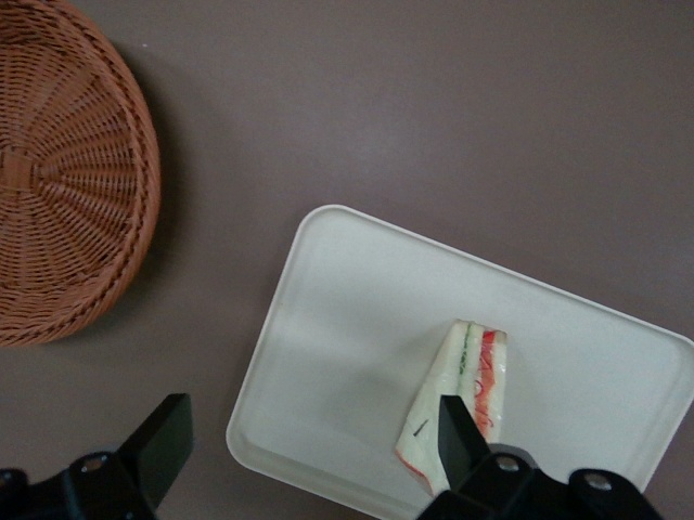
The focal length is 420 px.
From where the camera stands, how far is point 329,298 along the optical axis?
1.257 ft

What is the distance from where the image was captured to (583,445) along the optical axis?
1.267 ft

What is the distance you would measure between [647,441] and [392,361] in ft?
0.800

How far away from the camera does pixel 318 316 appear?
0.386 m

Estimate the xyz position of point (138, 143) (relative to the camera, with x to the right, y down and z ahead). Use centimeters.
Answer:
(-16.0, -9.2, 31.6)

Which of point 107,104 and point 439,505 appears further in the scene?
point 107,104

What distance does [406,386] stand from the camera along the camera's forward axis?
15.37 inches

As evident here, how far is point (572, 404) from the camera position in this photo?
1.253 ft

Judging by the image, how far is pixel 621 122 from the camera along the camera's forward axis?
349 mm

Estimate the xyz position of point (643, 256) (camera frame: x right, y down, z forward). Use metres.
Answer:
(0.255, -0.008, 0.362)

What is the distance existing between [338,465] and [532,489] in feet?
1.120

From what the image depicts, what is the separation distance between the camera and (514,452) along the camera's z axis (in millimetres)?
391

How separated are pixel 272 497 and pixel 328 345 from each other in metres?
0.168

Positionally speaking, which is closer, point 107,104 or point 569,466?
point 107,104

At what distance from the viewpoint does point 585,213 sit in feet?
1.184

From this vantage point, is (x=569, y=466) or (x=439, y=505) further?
(x=569, y=466)

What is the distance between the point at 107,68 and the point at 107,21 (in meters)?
0.091

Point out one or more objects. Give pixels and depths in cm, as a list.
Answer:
- basket (60, 179): 37.1 cm
- tray (347, 347): 38.8 cm
- sandwich (464, 368): 34.8 cm
